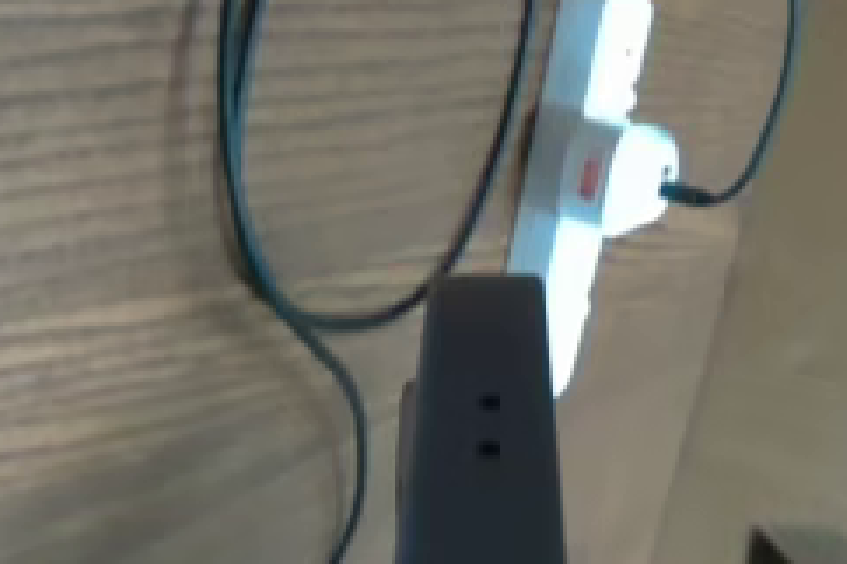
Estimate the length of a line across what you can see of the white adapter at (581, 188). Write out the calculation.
Actual size ≈ 6.5 cm
Edges: (527, 178), (664, 204)
Size in the image = √((664 − 527)² + (204 − 178)²) = 139 px
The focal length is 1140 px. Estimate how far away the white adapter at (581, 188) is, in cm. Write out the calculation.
Distance = focal length × actual size ÷ size in the image = 1140 × 6.5 ÷ 139 = 53.3 cm
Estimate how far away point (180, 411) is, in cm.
37.4
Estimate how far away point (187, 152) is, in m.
0.34
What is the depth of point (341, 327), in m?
0.44
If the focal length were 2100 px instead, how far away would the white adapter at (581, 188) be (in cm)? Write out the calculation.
Distance = focal length × actual size ÷ size in the image = 2100 × 6.5 ÷ 139 = 98.2 cm
